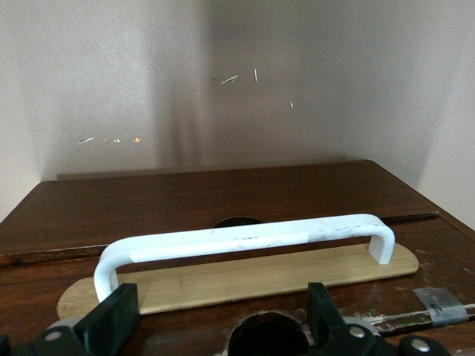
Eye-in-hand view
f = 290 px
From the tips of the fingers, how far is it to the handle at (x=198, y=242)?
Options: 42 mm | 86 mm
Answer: 42 mm
